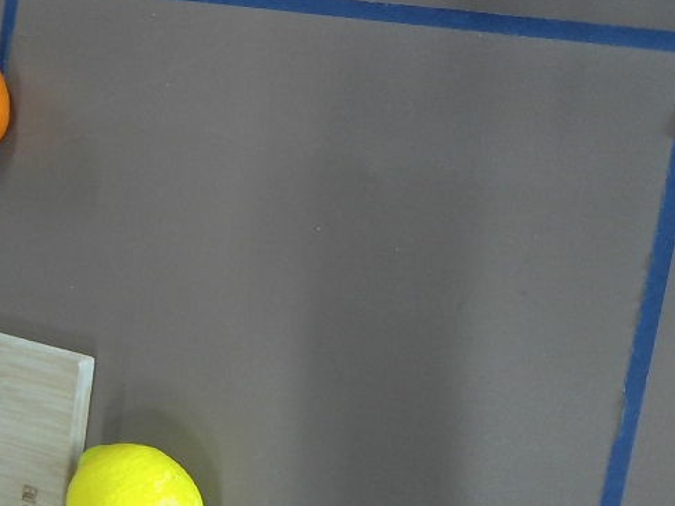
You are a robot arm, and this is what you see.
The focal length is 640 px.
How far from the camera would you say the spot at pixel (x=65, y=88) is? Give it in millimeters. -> I'd say 396 millimeters.
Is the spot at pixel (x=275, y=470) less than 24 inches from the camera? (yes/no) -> Yes
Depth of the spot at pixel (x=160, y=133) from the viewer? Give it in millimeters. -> 385 millimeters, roughly.
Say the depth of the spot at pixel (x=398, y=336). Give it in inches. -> Around 14.3 inches.
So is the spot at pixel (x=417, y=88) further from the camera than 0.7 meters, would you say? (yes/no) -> No
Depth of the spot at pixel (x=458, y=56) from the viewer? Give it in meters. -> That's 0.345 meters.
